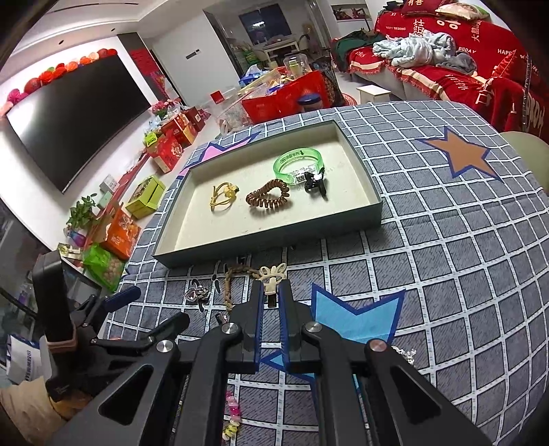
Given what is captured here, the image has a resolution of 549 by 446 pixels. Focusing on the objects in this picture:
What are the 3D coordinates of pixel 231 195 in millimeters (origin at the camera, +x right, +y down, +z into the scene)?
(-56, -60, 311)

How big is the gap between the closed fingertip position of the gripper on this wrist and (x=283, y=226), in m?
0.088

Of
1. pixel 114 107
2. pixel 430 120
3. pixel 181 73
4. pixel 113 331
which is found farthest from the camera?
pixel 181 73

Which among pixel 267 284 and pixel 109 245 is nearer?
pixel 267 284

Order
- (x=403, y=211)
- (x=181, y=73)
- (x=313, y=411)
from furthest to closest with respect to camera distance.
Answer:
(x=181, y=73) > (x=403, y=211) > (x=313, y=411)

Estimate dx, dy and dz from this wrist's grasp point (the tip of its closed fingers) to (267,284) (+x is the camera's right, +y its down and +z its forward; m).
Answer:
(-0.002, 0.013, 0.077)

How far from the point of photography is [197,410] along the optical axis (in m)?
0.038

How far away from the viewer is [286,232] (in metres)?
0.210

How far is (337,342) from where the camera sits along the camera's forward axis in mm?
65

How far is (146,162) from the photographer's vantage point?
73.75 inches

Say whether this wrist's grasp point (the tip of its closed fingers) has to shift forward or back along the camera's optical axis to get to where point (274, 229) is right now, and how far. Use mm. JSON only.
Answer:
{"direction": "forward", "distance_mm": 78}

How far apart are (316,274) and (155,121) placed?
9.985 ft

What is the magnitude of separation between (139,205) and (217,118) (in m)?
1.149

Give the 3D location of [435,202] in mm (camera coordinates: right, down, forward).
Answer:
(194, -38, 187)

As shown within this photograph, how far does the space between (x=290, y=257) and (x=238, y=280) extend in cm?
6.3

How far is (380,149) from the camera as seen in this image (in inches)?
10.71

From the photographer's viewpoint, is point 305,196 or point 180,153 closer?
point 305,196

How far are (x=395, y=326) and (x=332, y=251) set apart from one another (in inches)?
3.83

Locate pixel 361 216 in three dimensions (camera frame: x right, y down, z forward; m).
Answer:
(0.090, -0.018, 0.191)

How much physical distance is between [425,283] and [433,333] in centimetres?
4.8

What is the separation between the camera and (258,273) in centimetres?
21.9

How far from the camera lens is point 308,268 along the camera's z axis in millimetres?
205

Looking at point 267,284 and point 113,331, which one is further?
point 113,331

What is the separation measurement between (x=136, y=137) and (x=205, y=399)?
291.5 centimetres

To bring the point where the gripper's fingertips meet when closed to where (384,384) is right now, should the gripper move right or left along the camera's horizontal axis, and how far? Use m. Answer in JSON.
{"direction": "right", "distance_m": 0.032}

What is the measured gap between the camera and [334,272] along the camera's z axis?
0.193m

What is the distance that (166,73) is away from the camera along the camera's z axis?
10.465ft
